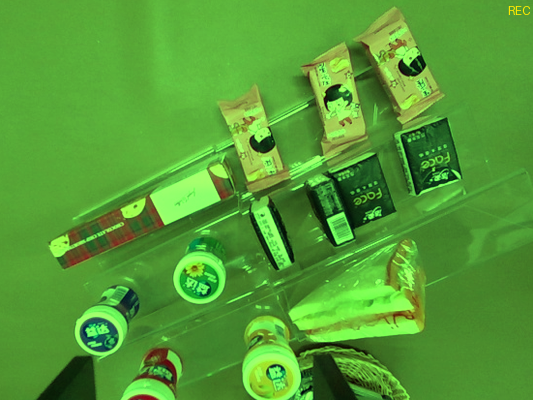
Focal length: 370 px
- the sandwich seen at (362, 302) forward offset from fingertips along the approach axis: 174 mm
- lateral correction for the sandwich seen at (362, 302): right
